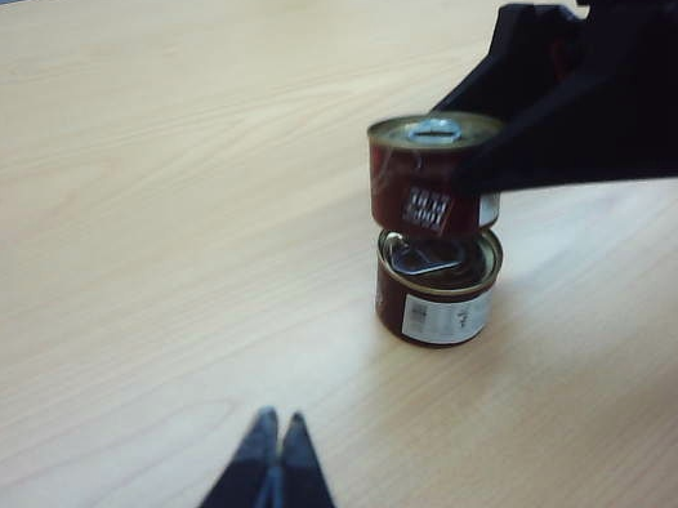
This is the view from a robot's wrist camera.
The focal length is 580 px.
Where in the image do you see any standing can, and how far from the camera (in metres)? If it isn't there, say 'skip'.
(438, 290), 0.24 metres

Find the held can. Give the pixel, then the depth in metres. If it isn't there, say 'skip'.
(427, 179), 0.22 metres

